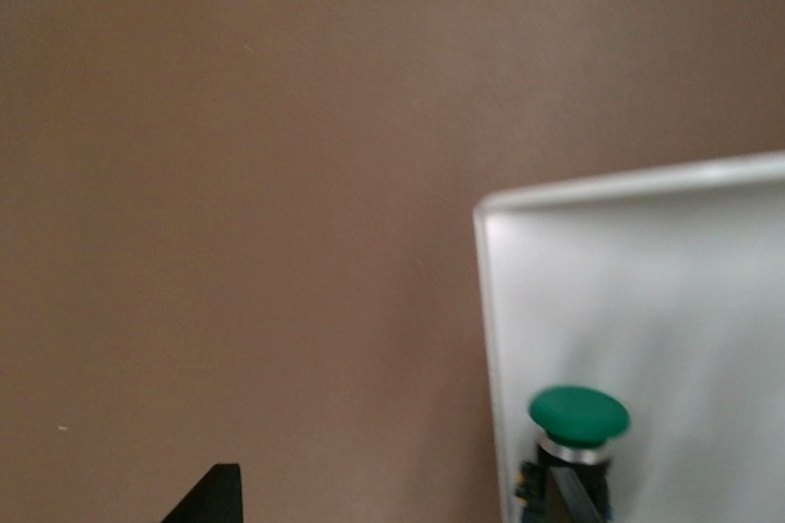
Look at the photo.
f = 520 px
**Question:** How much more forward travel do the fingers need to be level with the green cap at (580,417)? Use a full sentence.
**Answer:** Measured along the approach axis, the fingertips are short of the green cap at (580,417) by 4 centimeters.

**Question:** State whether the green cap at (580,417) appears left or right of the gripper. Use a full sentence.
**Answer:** The green cap at (580,417) is positioned to the gripper's right.

